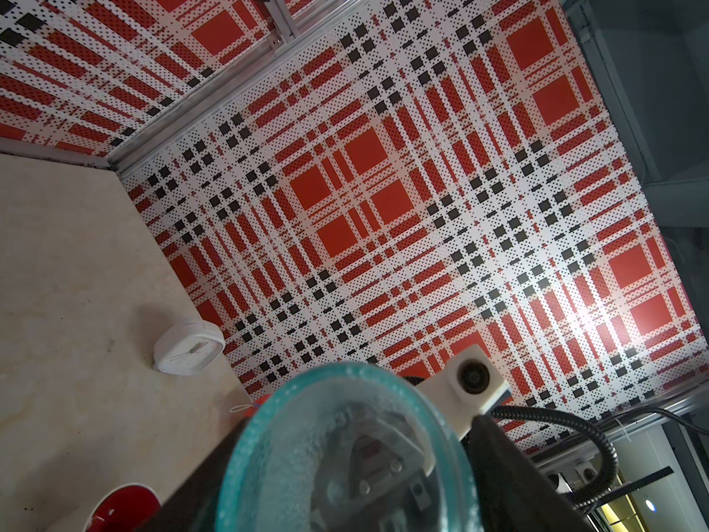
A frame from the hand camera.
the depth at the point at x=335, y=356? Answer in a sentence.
The estimated depth of the point at x=335, y=356 from the camera is 28.1 in.
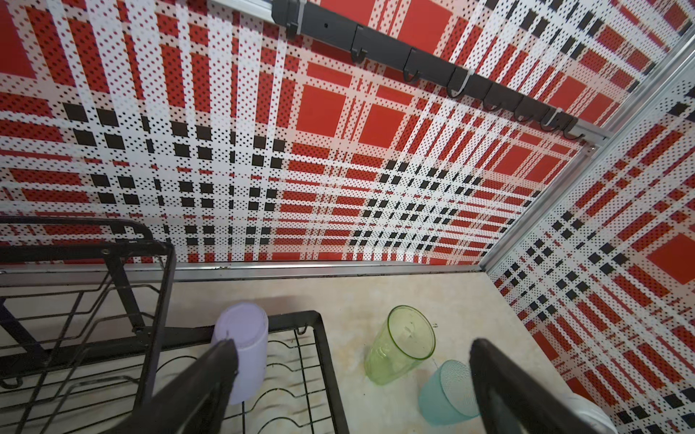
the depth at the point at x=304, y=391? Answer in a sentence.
The estimated depth of the point at x=304, y=391 from the camera is 15.6 in.
